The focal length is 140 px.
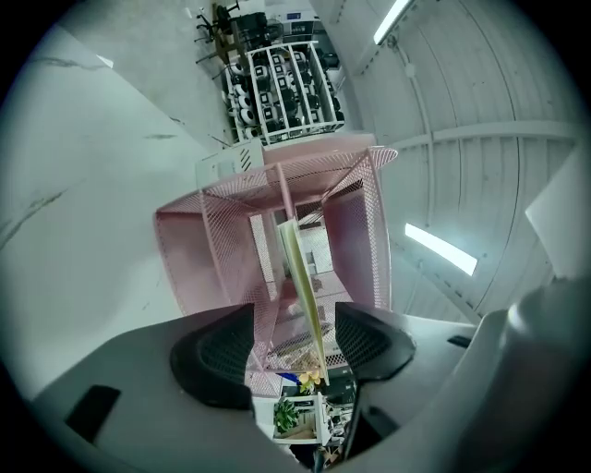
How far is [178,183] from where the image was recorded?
0.166 meters

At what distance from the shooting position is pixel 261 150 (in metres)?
0.201

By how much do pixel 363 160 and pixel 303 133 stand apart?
2934 millimetres

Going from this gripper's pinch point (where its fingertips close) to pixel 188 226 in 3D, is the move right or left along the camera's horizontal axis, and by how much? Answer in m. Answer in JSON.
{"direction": "left", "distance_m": 0.170}

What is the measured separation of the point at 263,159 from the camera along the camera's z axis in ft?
0.661

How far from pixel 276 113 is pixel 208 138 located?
1.432 meters

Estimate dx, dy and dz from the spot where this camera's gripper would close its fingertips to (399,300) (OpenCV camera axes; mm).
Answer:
(2426, 1488, 2573)

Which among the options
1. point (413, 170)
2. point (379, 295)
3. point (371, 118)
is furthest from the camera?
point (371, 118)

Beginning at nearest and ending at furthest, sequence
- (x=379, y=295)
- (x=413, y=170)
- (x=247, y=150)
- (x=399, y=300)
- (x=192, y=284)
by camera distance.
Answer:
(x=379, y=295) → (x=192, y=284) → (x=247, y=150) → (x=413, y=170) → (x=399, y=300)

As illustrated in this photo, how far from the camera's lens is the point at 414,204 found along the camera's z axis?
77.99 inches

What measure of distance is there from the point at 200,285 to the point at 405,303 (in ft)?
12.125

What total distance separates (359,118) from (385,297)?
3704mm

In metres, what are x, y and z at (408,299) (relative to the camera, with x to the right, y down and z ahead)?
(2.389, 1.368, 2.344)

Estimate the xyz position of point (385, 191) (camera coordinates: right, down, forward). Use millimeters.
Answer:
(2004, -990, 2751)

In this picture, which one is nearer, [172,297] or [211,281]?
[172,297]

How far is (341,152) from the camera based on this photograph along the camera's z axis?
10.7 cm

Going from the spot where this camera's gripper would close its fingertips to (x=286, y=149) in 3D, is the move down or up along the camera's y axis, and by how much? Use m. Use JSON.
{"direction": "up", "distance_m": 0.192}

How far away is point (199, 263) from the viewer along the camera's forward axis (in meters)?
0.187

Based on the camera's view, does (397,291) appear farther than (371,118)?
Yes

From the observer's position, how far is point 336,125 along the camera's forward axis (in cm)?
208.9

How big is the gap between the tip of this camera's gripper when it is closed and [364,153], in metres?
0.140

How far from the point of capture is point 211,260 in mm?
217

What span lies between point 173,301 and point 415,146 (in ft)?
9.458

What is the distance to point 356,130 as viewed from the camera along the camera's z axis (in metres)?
2.491

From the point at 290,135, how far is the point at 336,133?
0.963 meters

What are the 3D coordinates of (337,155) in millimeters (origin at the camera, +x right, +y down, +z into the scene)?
(36, -71, 111)

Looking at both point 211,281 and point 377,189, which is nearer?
point 377,189
